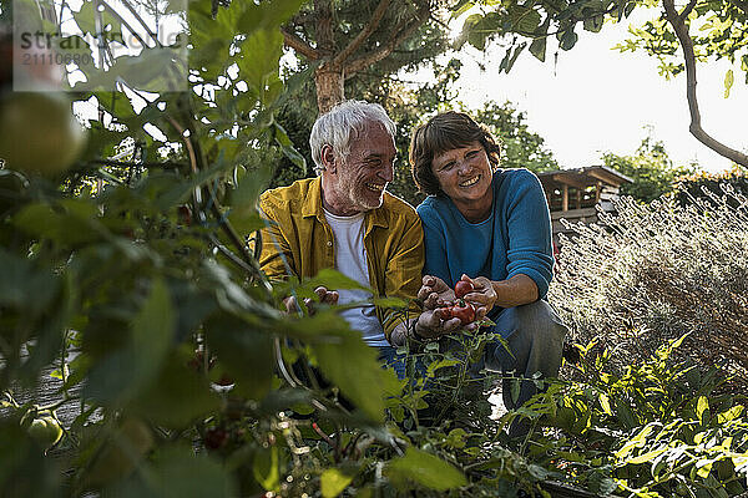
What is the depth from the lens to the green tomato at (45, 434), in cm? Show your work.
Edges: (33, 419), (57, 443)
Actual span across the view ≈ 2.4 cm
Span in the image = √((57 - 33)² + (443 - 419)²) = 34 px
Focal length ≈ 680 px
Depth = focal length × actual span / span in the image = 680 × 2.4 / 34 = 48.0 cm
